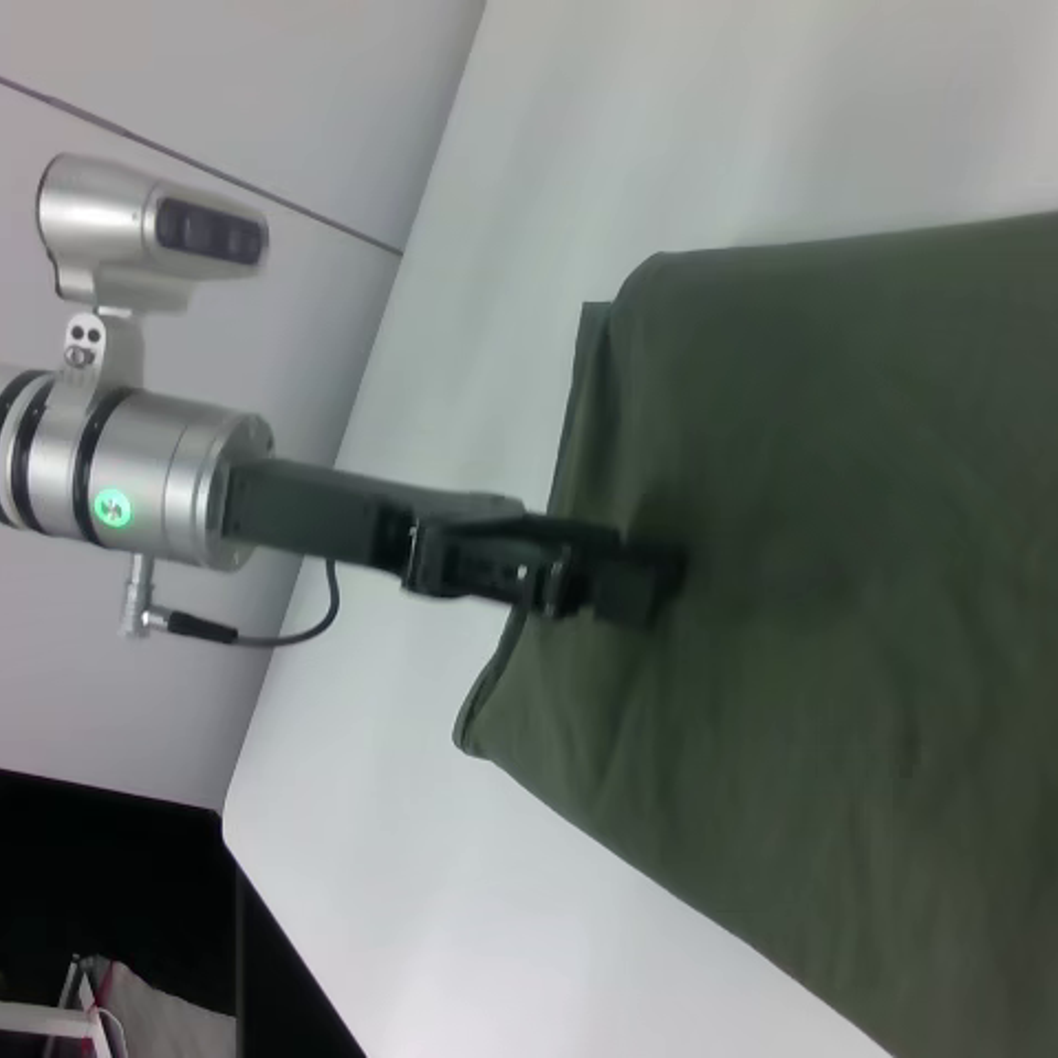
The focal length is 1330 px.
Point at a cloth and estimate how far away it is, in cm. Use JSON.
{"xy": [904, 743], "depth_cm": 37.1}
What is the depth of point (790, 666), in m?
0.419
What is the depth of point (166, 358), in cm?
87.1
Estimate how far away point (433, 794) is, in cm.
62.6
